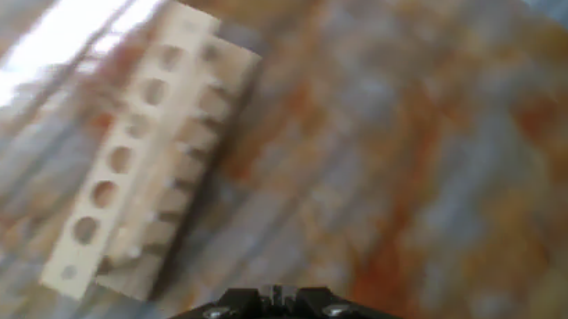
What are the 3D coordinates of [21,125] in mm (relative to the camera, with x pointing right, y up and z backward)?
(-237, 31, -571)

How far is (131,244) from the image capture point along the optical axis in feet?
1.780

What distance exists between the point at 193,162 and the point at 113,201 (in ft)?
0.297

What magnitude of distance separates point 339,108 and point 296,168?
0.066 m

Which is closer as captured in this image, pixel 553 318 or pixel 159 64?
pixel 159 64

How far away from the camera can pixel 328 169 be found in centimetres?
55.6

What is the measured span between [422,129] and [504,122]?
0.072 meters

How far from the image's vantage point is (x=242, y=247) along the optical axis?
0.553m

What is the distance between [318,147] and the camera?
1.830 ft

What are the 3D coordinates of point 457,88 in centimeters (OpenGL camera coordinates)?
(15.5, 6.4, -55.8)

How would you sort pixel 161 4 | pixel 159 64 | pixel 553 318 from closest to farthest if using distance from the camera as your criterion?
pixel 159 64 < pixel 553 318 < pixel 161 4

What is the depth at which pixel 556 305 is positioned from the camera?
0.540 meters

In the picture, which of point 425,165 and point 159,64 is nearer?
point 159,64

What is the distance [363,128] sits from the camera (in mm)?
558

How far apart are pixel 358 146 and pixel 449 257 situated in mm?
122

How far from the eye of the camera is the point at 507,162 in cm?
55.1

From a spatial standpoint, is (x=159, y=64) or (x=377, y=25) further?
(x=377, y=25)

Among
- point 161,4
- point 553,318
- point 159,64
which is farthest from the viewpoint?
point 161,4

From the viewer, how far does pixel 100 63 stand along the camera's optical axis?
1.883 ft

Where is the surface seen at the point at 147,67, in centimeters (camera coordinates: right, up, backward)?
(-10.9, 7.4, -49.8)

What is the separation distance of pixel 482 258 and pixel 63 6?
0.441m

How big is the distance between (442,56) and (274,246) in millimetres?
227

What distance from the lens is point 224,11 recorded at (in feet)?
1.883
